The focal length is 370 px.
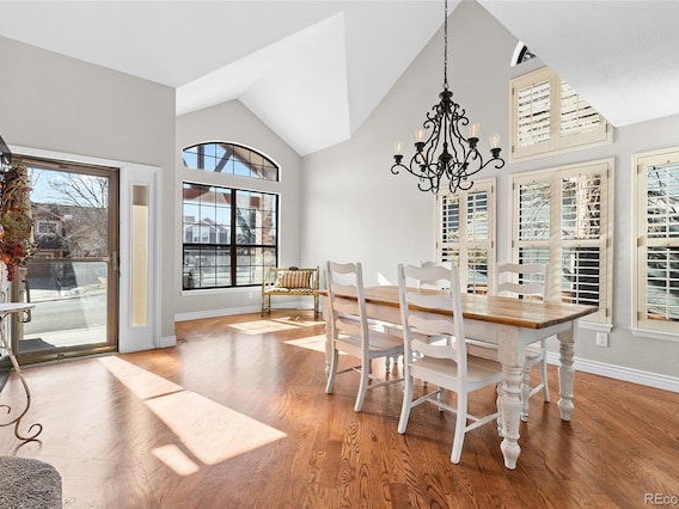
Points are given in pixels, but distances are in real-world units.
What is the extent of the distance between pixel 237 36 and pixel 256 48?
0.30m

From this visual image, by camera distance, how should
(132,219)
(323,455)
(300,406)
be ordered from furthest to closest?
1. (132,219)
2. (300,406)
3. (323,455)

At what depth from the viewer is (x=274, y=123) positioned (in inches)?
261

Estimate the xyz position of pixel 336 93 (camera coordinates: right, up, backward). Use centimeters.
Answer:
(-4, 230, -535)

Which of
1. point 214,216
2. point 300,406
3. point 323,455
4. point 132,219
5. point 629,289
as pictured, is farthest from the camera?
point 214,216

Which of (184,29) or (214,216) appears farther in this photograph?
(214,216)

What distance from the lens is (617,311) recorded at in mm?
3330

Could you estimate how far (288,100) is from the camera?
5.99m

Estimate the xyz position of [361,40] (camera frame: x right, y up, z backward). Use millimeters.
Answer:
(269, 2611, -4555)

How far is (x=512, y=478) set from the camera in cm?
185

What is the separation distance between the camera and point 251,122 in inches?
259

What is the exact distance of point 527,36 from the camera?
278cm

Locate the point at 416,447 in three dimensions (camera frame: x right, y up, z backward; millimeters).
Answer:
(438, -1098, -2129)

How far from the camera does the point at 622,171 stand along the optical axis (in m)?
3.31

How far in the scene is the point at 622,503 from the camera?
1667 mm

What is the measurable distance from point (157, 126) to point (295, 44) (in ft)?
6.45

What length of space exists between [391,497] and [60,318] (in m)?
3.70

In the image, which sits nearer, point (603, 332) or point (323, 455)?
point (323, 455)

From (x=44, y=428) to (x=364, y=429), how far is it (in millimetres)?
1991

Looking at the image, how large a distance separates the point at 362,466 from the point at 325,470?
19cm

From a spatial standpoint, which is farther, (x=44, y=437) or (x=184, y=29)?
(x=184, y=29)

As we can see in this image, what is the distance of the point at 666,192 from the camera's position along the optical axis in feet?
10.1

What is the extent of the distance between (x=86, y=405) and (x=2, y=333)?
0.81 meters
